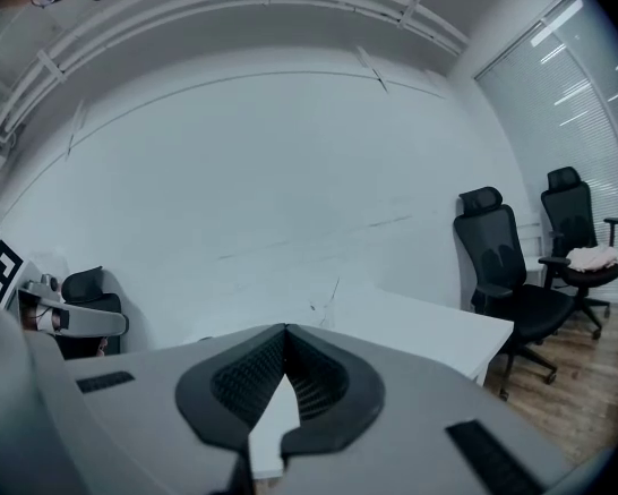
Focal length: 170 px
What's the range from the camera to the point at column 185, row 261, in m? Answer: approximately 0.657m
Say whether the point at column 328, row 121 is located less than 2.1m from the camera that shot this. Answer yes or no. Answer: yes
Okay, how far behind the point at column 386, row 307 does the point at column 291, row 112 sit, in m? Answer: approximately 0.214m
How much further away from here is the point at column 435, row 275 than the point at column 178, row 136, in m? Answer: approximately 0.269m
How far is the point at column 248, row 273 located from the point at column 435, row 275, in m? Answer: approximately 1.064m
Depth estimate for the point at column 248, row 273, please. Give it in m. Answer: approximately 0.715m
